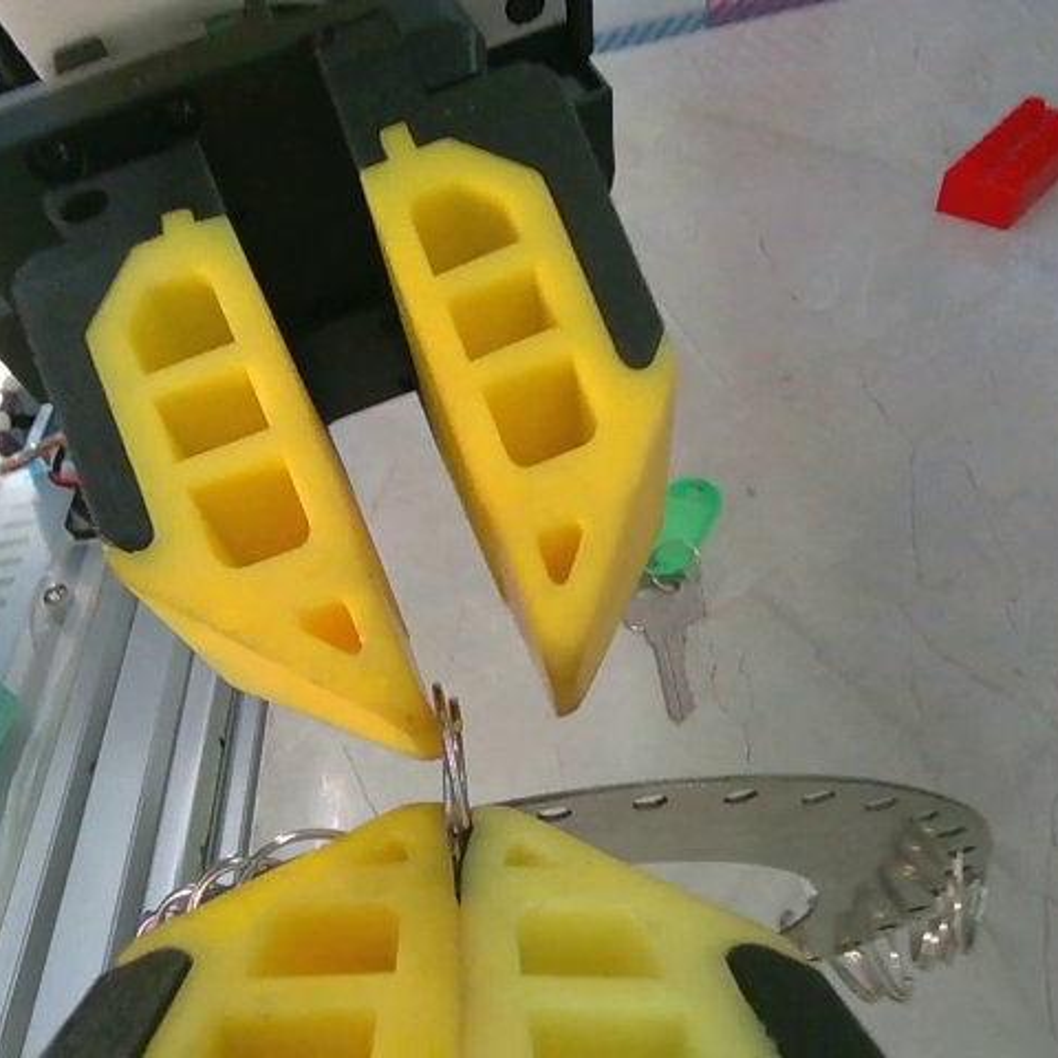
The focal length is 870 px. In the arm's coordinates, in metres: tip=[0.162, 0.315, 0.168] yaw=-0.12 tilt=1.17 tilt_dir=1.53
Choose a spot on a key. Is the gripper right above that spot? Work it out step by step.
Key: pixel (662, 611)
Where the gripper would land: below the image
Error right in the image ≈ 0.043 m
Error up in the image ≈ 0.133 m
Image right, in the arm's axes = (cos(yaw), sin(yaw)) = (cos(-0.12), sin(-0.12)) = (0.993, -0.120)
Image up, in the arm's axes = (-sin(yaw), cos(yaw)) = (0.120, 0.993)
Move = error right × image right + error up × image up = 0.043 × (0.993, -0.120) + 0.133 × (0.120, 0.993) = (0.059, 0.127) m
Target = tip + move = (0.162, 0.315) + (0.059, 0.127) = (0.221, 0.442) m
Distance to move = √(0.059² + 0.127²) = 0.140 m
Lined up (within 0.02 m)? 0.140 ≥ 0.02, so no
